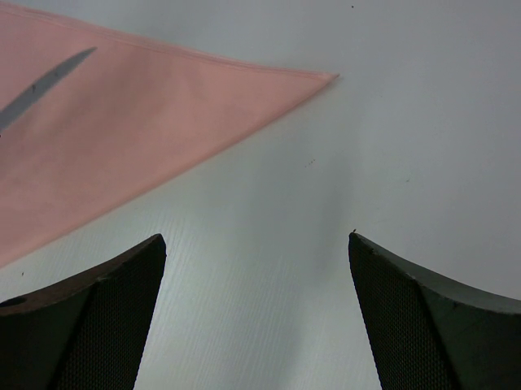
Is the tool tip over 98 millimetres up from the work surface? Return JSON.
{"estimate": true}
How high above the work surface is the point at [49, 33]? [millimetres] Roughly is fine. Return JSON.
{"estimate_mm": 0}
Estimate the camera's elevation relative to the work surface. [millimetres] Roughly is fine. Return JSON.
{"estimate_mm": 342}
